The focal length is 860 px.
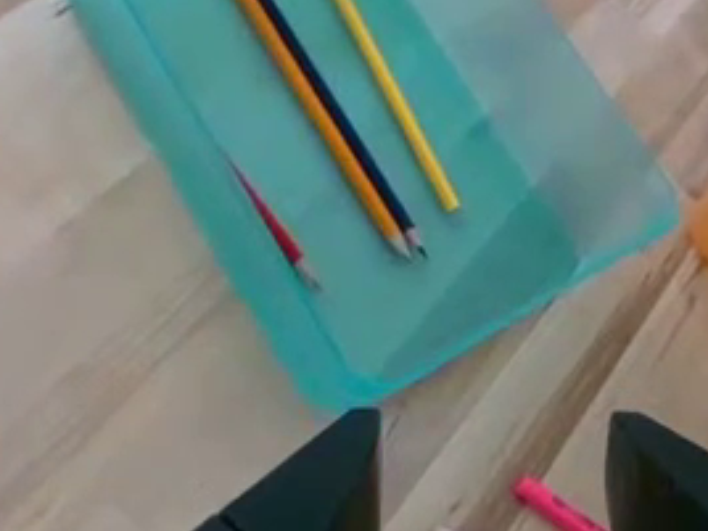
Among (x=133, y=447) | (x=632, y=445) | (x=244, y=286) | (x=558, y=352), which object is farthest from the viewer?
(x=558, y=352)

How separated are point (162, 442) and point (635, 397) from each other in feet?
0.740

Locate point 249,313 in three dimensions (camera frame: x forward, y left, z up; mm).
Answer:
(368, 43, -21)

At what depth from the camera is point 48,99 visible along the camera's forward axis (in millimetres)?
381

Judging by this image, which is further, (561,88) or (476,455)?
(561,88)

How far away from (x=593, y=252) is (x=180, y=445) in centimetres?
22.4

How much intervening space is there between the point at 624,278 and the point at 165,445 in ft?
0.807

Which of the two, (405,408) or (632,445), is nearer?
(632,445)

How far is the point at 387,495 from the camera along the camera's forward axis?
35.4 centimetres

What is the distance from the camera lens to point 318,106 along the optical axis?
1.367ft

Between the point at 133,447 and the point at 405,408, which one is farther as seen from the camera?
the point at 405,408

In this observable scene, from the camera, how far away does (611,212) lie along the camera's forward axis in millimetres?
413

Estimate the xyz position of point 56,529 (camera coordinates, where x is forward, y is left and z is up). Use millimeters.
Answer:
(313, 106, -95)

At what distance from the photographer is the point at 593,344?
0.416 m

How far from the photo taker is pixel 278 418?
0.354 m

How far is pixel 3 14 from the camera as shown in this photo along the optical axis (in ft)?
1.282

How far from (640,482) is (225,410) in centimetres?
27.5

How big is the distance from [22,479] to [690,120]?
41.0cm

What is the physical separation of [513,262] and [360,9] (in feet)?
0.514

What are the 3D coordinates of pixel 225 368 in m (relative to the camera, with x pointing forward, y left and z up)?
(0.356, 0.052, -0.043)

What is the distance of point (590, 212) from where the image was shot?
42.4 cm

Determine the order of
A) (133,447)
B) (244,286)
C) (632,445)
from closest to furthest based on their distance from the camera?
(632,445) < (133,447) < (244,286)

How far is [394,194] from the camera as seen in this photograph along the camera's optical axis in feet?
1.367
